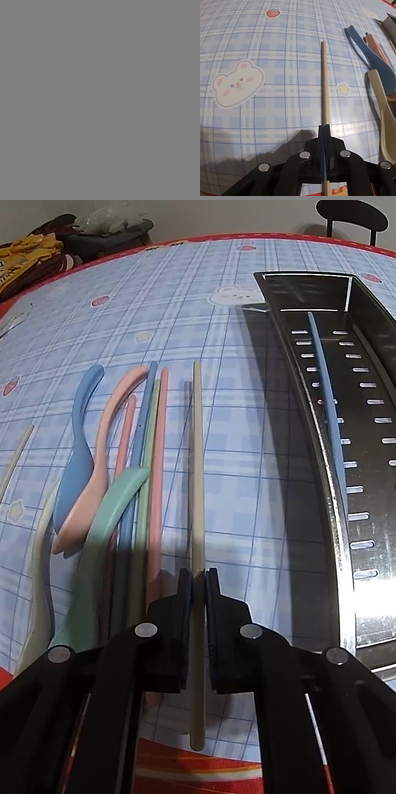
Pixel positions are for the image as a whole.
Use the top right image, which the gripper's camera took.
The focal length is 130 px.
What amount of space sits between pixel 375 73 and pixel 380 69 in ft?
0.040

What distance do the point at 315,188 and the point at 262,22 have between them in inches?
9.65

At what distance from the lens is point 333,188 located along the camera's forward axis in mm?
120

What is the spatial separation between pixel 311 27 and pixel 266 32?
7.6 centimetres

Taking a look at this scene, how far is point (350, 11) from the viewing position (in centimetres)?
24.6

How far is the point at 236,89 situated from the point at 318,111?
0.101m

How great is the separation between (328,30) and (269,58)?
12.0 centimetres

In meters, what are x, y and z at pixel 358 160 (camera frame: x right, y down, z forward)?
(0.033, 0.036, 0.061)

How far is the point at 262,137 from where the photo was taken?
5.06 inches

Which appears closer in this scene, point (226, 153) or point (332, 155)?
point (332, 155)

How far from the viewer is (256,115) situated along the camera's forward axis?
0.444ft

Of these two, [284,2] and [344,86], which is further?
[284,2]

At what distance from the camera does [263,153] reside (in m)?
0.123

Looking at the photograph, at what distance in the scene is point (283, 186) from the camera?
0.049 m

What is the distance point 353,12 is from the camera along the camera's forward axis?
24.9cm

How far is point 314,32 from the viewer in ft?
0.629

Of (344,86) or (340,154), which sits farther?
(344,86)

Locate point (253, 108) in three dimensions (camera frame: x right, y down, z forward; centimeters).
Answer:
(-4.9, 1.2, 13.7)

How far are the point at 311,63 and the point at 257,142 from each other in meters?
0.120

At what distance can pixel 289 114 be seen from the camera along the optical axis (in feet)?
0.465

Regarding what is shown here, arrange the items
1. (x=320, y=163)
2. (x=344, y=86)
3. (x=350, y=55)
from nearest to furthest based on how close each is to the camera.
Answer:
1. (x=320, y=163)
2. (x=344, y=86)
3. (x=350, y=55)

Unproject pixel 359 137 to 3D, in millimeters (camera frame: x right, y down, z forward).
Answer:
(78, 51, 147)

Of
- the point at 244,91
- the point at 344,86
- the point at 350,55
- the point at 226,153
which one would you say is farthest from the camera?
the point at 350,55
